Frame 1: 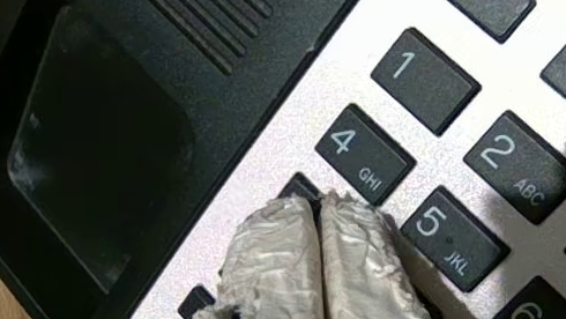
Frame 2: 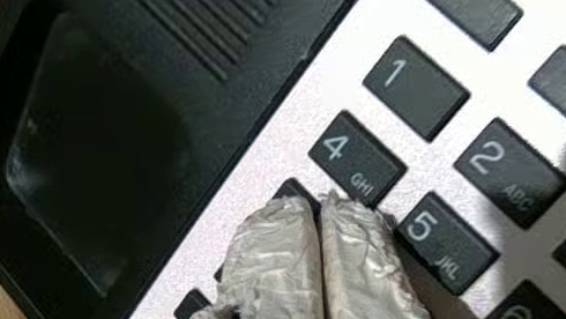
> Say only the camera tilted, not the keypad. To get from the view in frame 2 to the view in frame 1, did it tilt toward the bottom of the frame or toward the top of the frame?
toward the bottom of the frame
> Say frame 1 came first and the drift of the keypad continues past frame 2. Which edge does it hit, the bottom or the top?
the bottom
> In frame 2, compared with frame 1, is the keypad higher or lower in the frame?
lower
